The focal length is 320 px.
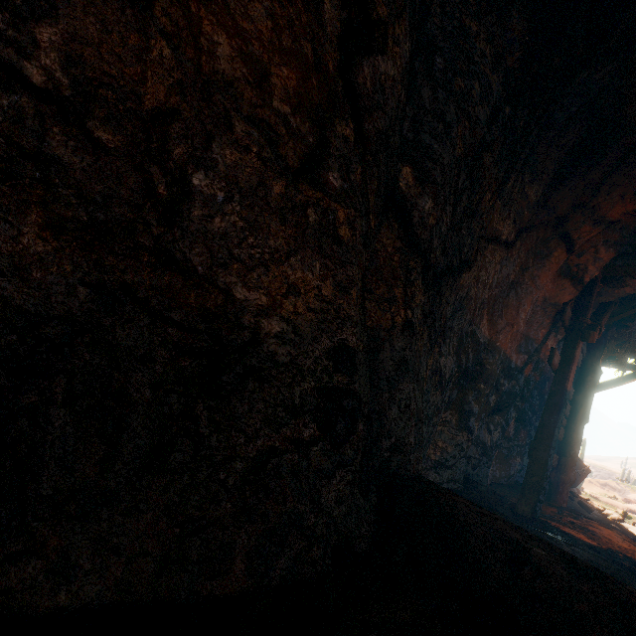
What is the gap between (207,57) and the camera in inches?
44.1

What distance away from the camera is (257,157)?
125 cm

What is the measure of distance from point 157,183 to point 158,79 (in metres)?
0.33

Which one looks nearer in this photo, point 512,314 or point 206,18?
point 206,18

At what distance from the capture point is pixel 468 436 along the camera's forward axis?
4629 millimetres

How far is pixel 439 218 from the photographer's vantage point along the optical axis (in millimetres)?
2318

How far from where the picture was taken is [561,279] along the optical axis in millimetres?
4781

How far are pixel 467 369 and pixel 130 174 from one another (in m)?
4.29

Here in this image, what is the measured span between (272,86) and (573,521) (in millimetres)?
7033

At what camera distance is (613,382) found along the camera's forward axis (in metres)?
9.52

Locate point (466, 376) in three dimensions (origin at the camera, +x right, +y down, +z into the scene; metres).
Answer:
(2.01, 0.79, 4.30)

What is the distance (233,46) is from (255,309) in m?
0.96

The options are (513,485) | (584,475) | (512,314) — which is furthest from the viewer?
(584,475)

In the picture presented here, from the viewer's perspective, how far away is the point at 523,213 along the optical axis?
3.88 metres

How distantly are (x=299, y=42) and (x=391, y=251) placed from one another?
1.15 metres

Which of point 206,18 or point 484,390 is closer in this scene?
point 206,18

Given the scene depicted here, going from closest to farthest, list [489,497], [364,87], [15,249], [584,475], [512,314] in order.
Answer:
[15,249] < [364,87] < [512,314] < [489,497] < [584,475]

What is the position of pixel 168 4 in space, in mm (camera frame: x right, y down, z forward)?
(-491, -1030, 1045)

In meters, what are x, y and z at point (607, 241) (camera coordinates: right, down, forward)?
(4.10, -1.08, 4.50)

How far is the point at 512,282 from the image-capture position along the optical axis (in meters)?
4.21

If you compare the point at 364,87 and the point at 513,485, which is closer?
the point at 364,87

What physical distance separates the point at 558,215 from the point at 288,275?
4.47m

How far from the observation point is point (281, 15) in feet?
4.05
